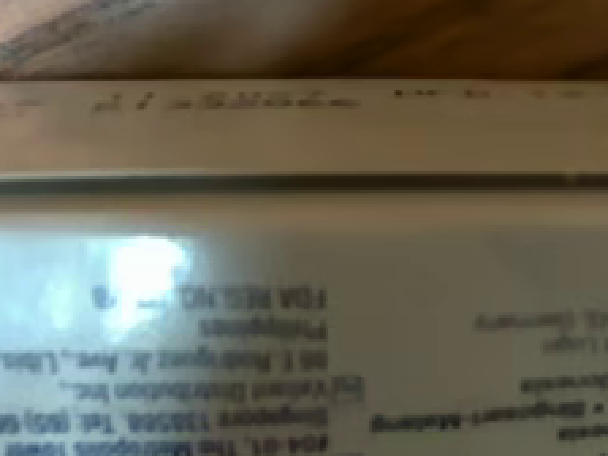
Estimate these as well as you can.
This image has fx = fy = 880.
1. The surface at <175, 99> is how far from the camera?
About 2.7 inches.
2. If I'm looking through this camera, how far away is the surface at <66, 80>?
The depth is 3.1 inches.
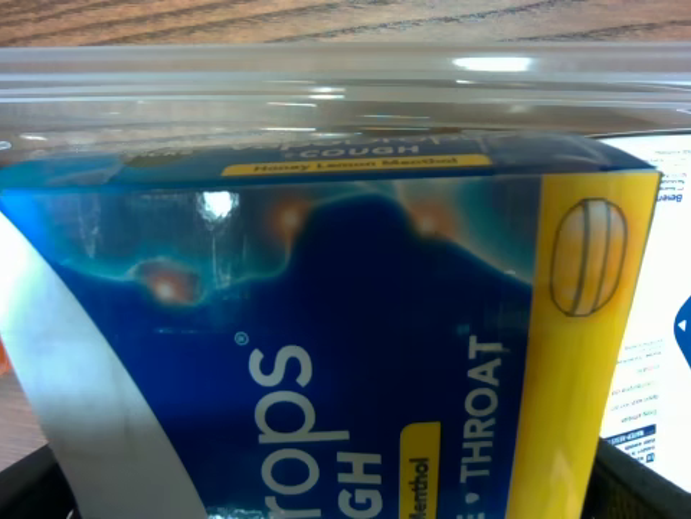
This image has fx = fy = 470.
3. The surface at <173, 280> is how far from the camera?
About 2.1 inches.
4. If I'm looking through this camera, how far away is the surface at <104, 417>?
The depth is 2.4 inches.
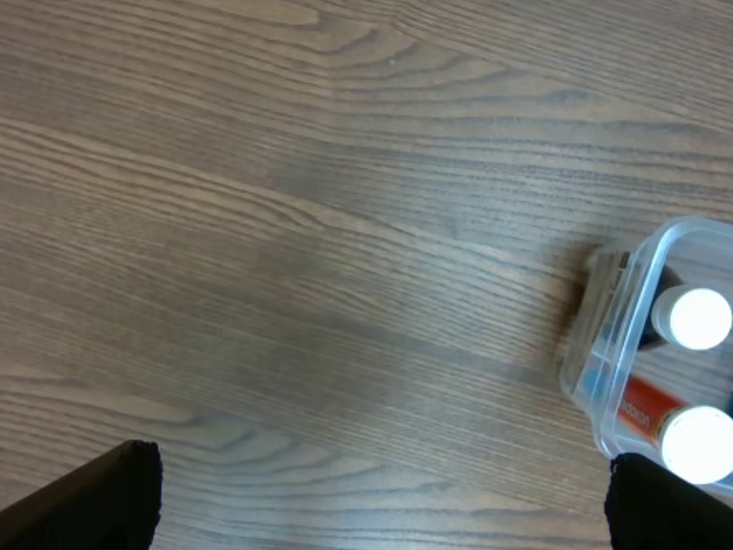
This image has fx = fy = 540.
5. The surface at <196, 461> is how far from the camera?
About 14.6 inches.
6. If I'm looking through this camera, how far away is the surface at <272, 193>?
The depth is 14.3 inches.
